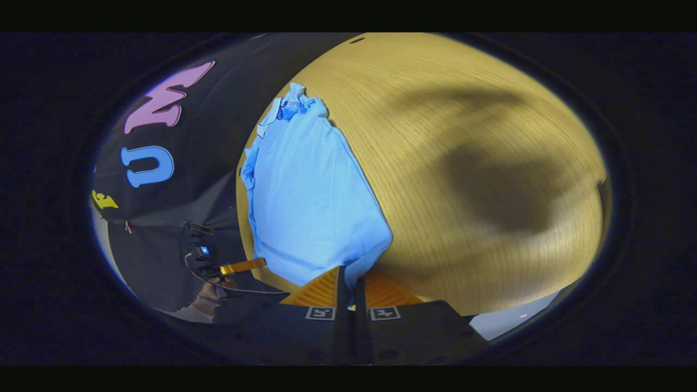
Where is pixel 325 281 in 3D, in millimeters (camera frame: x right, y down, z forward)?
(-17, 61, 110)

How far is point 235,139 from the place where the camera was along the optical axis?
56.9cm

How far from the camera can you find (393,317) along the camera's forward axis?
2.37 inches

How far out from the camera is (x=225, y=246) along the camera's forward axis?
2.873 feet

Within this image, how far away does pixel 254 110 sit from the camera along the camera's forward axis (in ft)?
1.457

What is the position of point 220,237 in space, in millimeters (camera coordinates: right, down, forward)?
(-857, 215, 813)

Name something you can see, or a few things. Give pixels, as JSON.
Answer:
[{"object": "shirt", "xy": [310, 201]}, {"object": "wooden table", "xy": [479, 179]}]

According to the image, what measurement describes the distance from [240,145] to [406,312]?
897 mm

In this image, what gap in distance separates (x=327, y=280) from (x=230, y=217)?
999 millimetres

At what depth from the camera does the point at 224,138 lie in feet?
1.656

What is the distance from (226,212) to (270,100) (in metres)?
0.734

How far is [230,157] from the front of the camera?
2.019ft

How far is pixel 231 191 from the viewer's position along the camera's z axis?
0.734 m

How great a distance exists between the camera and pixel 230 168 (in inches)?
25.65
